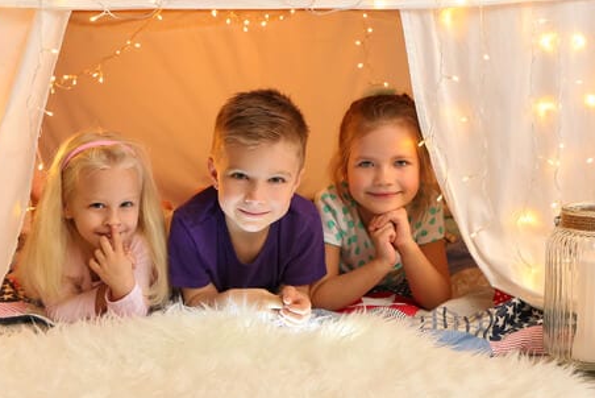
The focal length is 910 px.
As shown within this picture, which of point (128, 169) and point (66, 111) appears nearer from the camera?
point (128, 169)

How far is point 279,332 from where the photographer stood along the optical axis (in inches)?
62.7

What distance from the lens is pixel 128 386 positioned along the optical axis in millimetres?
1367

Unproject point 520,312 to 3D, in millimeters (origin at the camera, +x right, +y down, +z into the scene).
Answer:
(439, 223, 1834)

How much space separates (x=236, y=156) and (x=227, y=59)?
83 centimetres

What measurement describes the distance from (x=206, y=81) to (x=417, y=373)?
1397 mm

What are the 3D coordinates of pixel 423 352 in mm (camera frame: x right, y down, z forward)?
(207, 252, 1531)

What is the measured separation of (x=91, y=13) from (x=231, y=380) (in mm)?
1252

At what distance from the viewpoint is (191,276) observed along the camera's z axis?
1898 mm

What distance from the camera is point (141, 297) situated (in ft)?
6.00

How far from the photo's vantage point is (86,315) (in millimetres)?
1857

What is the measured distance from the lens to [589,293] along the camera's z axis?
157 cm

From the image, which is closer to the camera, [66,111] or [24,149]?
[24,149]

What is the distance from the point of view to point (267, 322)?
1.65 metres

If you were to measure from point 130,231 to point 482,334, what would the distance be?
28.9 inches

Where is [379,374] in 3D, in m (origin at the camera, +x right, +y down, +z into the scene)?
(0.13, 0.27, 1.43)

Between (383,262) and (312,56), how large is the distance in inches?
34.9

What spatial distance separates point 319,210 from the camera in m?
2.06

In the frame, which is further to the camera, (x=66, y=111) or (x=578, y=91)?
(x=66, y=111)

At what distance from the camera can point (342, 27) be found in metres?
2.57

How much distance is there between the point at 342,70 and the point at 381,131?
650 mm
